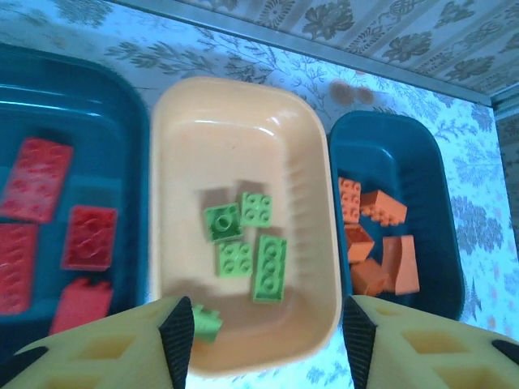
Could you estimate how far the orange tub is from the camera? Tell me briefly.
314 millimetres from the camera.
